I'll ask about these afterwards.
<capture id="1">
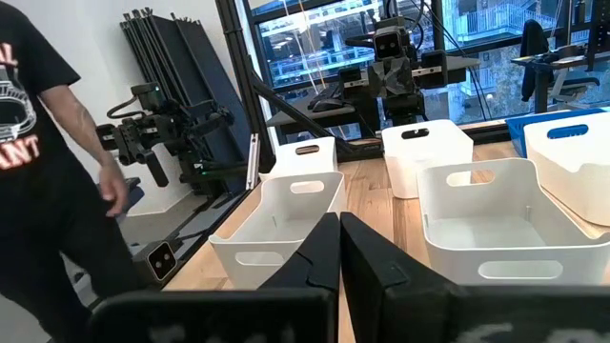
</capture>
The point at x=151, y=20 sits 253 centimeters from the camera.
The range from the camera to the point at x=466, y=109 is 326 centimeters.
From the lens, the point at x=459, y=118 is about 331 centimeters away.
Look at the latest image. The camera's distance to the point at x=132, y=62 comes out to 270 centimeters.
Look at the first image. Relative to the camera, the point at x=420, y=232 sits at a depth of 42 centimeters.
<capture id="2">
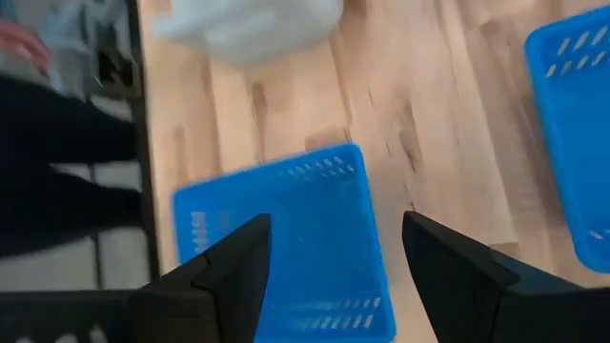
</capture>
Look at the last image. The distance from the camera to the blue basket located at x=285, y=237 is 26 centimeters.
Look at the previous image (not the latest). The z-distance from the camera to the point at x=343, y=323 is 31 centimeters.
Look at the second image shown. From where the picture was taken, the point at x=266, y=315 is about 26 centimeters away.
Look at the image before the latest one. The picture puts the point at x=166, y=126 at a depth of 78 centimeters.
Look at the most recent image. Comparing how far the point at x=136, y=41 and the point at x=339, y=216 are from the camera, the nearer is the point at x=339, y=216.
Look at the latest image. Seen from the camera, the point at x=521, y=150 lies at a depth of 19 centimeters.
